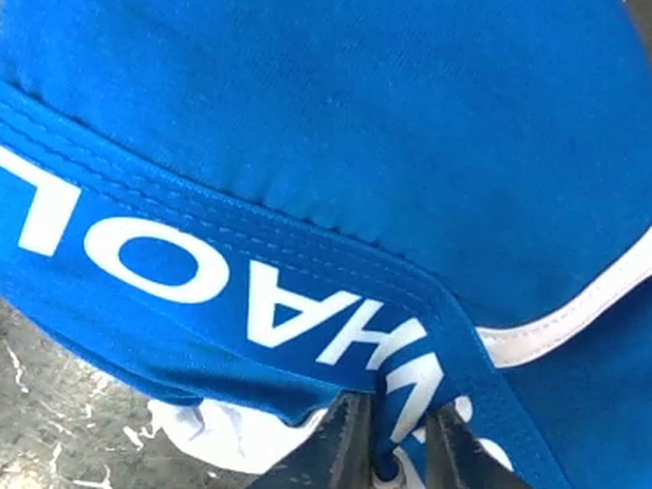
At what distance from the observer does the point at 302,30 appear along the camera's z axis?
97 millimetres

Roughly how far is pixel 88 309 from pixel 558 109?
7.9cm

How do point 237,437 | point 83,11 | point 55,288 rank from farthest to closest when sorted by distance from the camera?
point 237,437
point 55,288
point 83,11

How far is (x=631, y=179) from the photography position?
10.5 cm

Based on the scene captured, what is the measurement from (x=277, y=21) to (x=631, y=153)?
5.7cm

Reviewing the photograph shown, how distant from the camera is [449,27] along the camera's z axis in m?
0.103

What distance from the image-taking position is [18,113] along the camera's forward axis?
0.291ft

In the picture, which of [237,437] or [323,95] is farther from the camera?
[237,437]

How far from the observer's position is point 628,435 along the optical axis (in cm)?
13.2

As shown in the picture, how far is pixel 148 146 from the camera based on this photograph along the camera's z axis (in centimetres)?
9.2

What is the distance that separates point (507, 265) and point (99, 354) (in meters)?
0.072

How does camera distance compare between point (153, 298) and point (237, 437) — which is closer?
point (153, 298)

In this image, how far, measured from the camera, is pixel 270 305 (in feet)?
0.357

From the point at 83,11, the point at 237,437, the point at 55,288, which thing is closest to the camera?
the point at 83,11

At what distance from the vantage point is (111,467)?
164 millimetres

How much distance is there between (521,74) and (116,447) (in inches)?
4.78

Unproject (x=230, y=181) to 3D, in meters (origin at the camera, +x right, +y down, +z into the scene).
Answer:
(-0.013, -0.008, 0.096)

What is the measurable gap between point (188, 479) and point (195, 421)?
0.080 feet

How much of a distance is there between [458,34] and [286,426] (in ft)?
0.274

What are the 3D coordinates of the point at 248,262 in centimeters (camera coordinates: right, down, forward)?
(-1.1, 0.3, 10.2)

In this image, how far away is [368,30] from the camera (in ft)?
0.329

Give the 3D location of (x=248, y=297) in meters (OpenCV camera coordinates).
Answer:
(-0.012, 0.008, 0.107)

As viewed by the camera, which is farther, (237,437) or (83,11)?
(237,437)
